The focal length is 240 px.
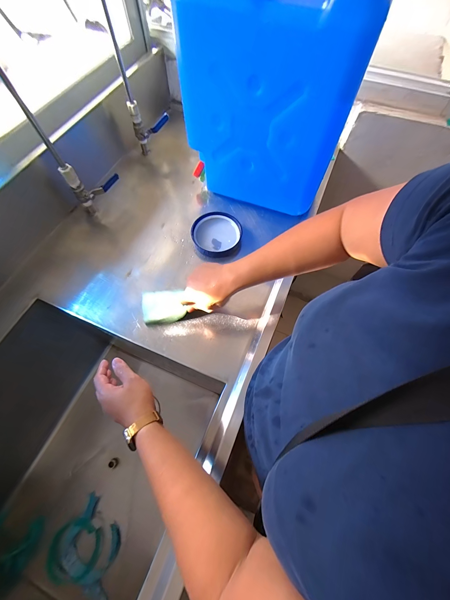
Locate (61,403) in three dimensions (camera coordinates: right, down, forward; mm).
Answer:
(-717, 455, 1075)

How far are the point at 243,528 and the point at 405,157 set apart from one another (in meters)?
0.926

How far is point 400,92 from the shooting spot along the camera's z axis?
0.627 m

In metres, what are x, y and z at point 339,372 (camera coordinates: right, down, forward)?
(0.099, 0.063, 0.211)

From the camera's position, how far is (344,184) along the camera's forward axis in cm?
81.7

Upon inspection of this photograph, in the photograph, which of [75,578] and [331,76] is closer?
[331,76]

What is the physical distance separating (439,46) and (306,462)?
64.81 inches

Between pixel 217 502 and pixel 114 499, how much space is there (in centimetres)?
61.6

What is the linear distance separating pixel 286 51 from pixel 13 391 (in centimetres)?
133.1

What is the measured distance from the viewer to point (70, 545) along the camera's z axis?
25.15 inches

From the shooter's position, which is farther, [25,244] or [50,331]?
[50,331]

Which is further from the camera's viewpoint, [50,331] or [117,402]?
[50,331]

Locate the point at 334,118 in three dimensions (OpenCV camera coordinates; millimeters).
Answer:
(190, -316, 426)

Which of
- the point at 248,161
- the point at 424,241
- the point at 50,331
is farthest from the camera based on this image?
the point at 50,331

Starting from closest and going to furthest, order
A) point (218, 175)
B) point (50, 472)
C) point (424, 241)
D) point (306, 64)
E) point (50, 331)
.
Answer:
point (424, 241) < point (306, 64) < point (218, 175) < point (50, 472) < point (50, 331)

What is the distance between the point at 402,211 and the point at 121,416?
44.1cm

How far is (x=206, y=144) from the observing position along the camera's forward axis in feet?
1.768

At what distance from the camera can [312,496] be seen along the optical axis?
0.170m

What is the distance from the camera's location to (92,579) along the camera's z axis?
0.613m

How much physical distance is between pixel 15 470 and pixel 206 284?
3.201 ft

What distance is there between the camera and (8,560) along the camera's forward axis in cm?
63.3

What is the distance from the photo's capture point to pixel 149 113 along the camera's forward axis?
0.887 meters

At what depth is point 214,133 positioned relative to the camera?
50.4 cm
